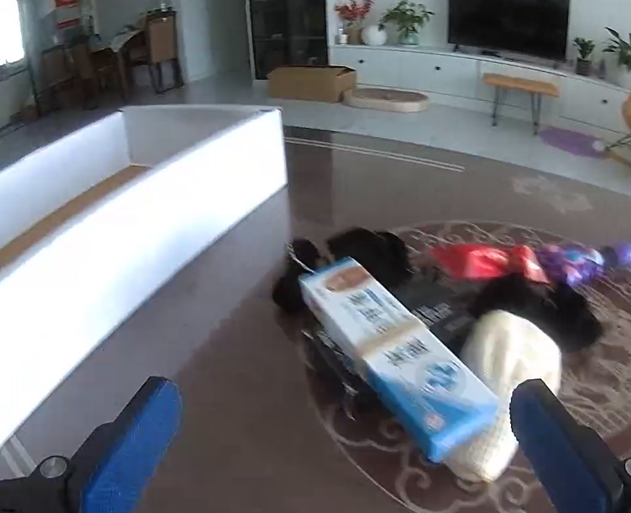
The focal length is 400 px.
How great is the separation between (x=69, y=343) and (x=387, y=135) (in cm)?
211.7

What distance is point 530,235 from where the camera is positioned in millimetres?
392

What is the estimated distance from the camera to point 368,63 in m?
2.824

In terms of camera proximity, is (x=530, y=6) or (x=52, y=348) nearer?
(x=52, y=348)

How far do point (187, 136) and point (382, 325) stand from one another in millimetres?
410

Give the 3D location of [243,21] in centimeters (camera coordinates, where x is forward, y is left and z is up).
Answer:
(391.6, 84.2, 263.1)

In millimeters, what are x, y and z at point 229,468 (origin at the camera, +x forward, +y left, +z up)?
(217, 54, -128)

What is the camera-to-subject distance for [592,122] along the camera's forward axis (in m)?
2.094

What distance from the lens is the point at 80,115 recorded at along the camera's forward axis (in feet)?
11.831

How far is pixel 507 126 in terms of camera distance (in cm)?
226.2

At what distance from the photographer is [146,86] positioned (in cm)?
409.1

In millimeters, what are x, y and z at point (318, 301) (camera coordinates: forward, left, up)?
(255, -2, -29)

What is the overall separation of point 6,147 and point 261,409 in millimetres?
4473

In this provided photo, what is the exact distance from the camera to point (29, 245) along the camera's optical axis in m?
0.433

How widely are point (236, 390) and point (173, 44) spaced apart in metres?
4.562

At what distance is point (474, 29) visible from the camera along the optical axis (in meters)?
2.379

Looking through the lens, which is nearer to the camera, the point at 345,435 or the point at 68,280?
the point at 345,435

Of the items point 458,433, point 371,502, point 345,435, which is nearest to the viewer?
point 458,433

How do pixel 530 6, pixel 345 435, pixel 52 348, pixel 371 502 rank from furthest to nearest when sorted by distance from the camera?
pixel 530 6 → pixel 52 348 → pixel 345 435 → pixel 371 502

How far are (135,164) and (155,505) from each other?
0.531m

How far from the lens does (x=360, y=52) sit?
2.813 m

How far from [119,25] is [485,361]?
5490 mm

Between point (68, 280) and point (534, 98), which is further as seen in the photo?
point (534, 98)
